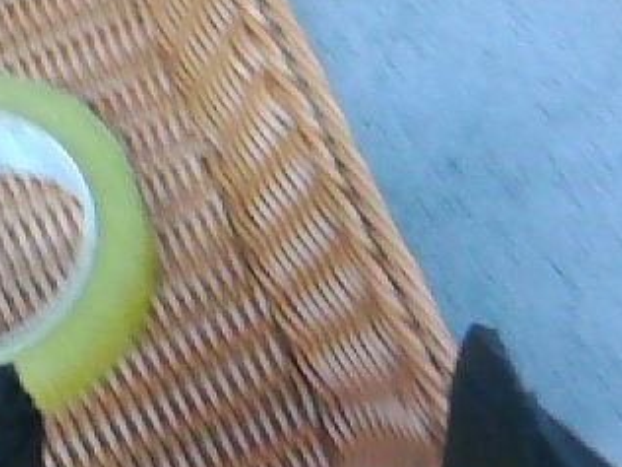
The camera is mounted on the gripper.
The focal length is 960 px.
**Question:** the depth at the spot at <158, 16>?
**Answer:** 35.9 centimetres

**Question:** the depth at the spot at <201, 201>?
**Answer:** 35.1 centimetres

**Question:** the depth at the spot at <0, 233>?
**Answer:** 34.3 centimetres

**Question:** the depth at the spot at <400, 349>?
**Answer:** 28.6 centimetres

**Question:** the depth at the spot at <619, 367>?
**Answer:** 35.2 centimetres

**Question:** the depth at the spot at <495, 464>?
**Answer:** 10.5 centimetres

